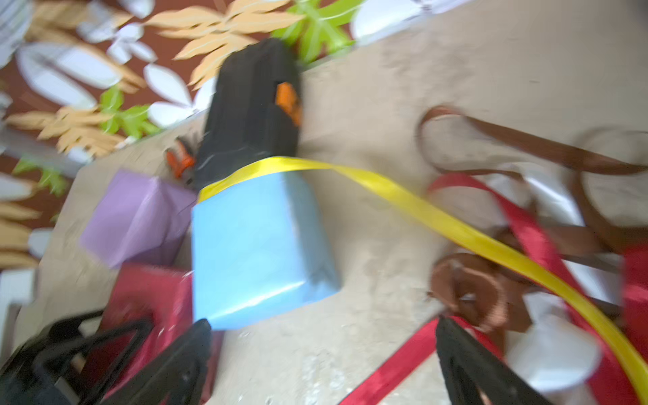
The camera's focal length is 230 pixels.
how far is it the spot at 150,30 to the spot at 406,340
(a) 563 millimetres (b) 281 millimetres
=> (a)
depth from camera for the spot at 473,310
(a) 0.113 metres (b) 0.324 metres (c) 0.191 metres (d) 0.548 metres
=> (c)
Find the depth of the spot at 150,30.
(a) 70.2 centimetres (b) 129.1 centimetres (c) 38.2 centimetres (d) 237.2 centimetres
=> (c)
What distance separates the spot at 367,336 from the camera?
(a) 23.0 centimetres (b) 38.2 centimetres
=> (a)
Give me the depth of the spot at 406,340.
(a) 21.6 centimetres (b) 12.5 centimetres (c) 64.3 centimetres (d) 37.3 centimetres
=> (a)
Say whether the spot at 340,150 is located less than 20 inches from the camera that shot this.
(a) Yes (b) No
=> (a)
